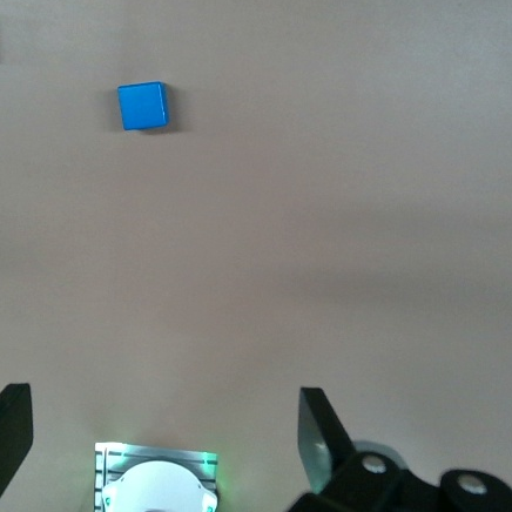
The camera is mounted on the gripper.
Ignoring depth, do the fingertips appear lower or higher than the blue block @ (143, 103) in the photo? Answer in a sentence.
The fingertips are lower in the photo.
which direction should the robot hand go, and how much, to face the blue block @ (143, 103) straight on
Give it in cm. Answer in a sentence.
Move the gripper 5.0 cm to the left and 16.4 cm up.
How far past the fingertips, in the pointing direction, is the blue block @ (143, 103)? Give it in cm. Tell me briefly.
Around 37.8 cm to go.
